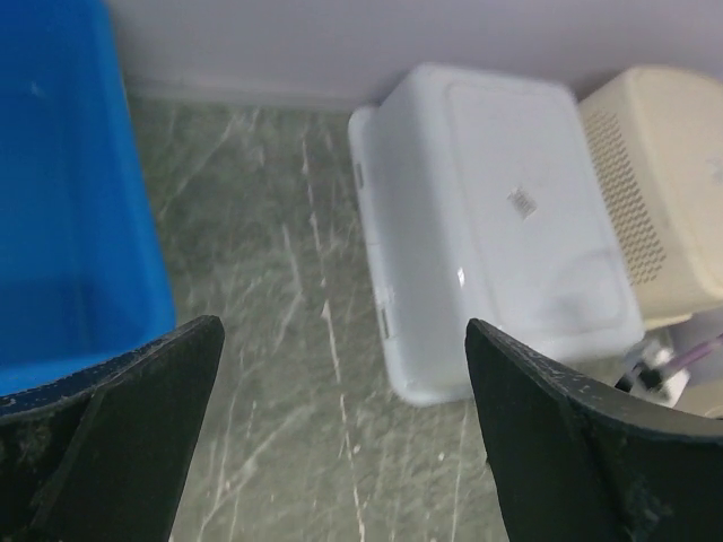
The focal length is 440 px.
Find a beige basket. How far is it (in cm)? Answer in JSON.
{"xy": [653, 121], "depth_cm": 57.8}
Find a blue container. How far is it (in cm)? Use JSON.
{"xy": [84, 281], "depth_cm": 39.9}
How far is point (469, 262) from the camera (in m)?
0.464
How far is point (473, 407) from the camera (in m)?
0.581
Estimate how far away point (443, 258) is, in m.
0.474
